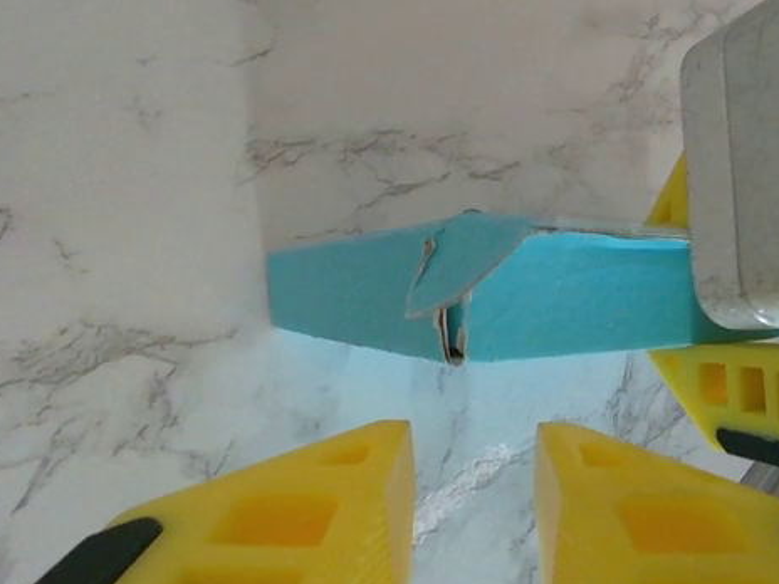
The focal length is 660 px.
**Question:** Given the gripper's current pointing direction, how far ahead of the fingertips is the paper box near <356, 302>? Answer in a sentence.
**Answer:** The forward offset of the paper box near <356, 302> from the gripper's fingertips along the approach axis is 7.5 cm.

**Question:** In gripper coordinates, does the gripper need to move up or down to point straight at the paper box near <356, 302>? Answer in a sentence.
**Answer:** In the tool frame, the vertical direction toward the paper box near <356, 302> is down.

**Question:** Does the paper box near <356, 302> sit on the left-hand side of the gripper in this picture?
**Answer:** Yes.

